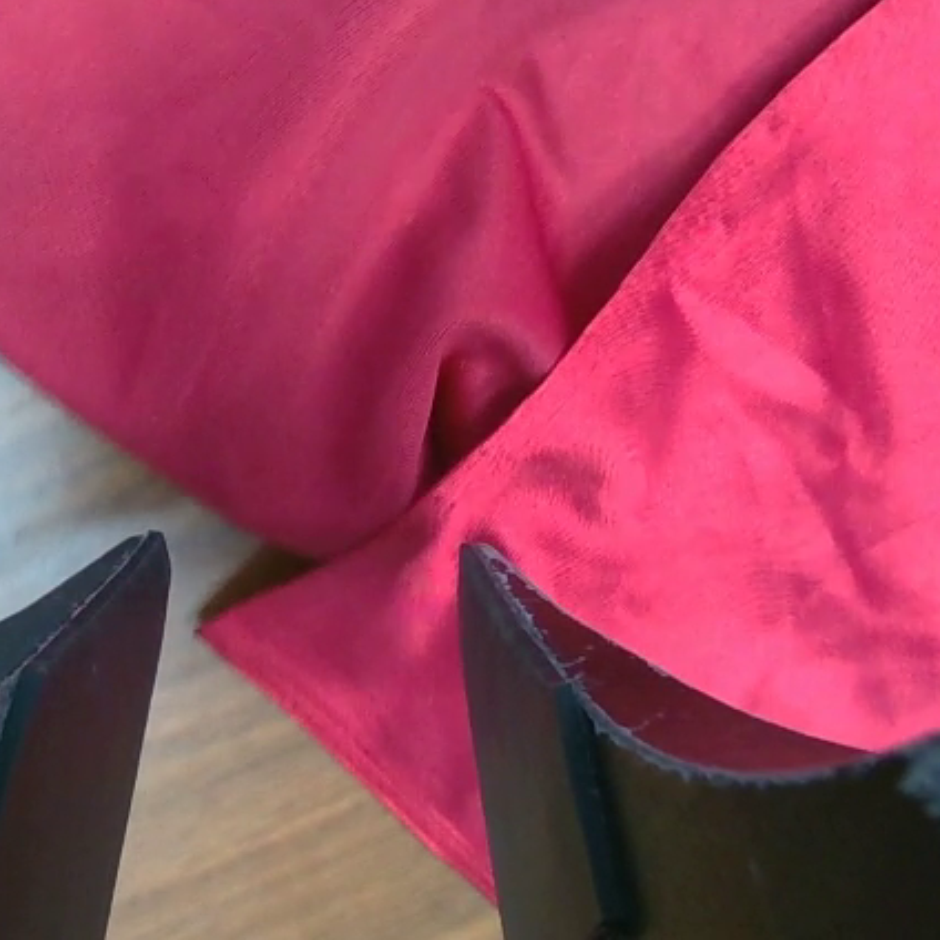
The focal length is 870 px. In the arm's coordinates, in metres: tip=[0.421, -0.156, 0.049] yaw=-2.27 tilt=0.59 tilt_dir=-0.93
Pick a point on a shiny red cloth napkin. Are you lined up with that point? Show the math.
Shiny red cloth napkin: at (295, 169)
Where the gripper would land: (293, 495)
Offset right in the picture ~ 0.000 m
Offset up in the picture ~ 0.064 m
Picture right, in the arm's axes = (cos(yaw), sin(yaw)) = (cos(-2.27), sin(-2.27)) = (-0.644, -0.765)
Picture up, in the arm's axes = (-sin(yaw), cos(yaw)) = (0.765, -0.644)
Move = offset right * picture right + offset up * picture up = 0.000 * (-0.644, -0.765) + 0.064 * (0.765, -0.644) = (0.049, -0.041) m
New position = tip + move = (0.421, -0.156) + (0.049, -0.041) = (0.470, -0.197) m
Distance to move = sqrt(0.049**2 + (-0.041)**2) = 0.064 m
Lined up (within 0.02 m)? 0.064 >= 0.02, so no
